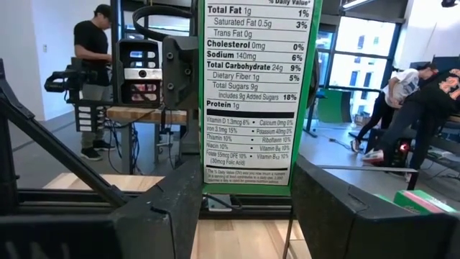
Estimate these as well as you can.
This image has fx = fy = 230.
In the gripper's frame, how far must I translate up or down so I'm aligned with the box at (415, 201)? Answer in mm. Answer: The up/down offset of the box at (415, 201) from the tool axis, in the gripper frame, is 144 millimetres down.
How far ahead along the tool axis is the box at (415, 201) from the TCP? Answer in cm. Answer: Close to 15.8 centimetres.
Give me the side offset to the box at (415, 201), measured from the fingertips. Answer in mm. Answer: 238 millimetres right to line up with the box at (415, 201).
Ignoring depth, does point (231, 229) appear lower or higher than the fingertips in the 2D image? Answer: In the 2D image, point (231, 229) appears lower than the fingertips.
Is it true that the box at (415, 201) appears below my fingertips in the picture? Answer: Yes.
